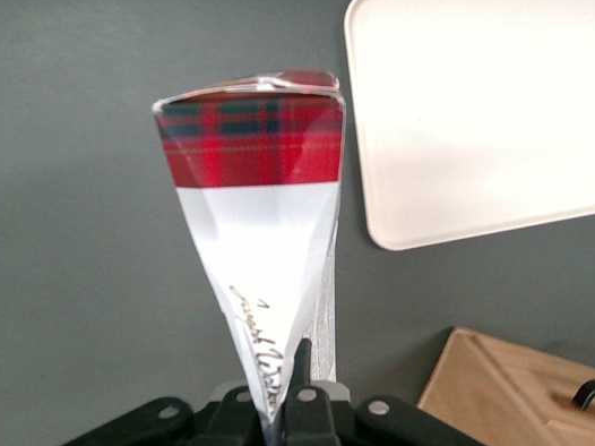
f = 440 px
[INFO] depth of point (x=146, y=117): 428 mm
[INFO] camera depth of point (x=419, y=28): 422 mm
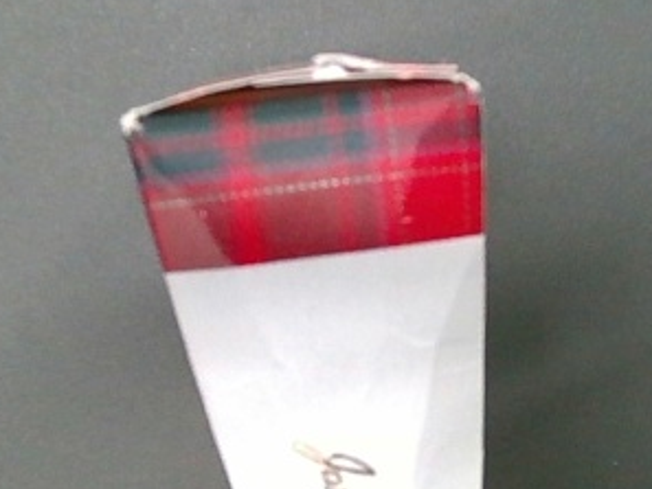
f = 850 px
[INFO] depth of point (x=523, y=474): 222 mm
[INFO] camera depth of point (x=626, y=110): 203 mm
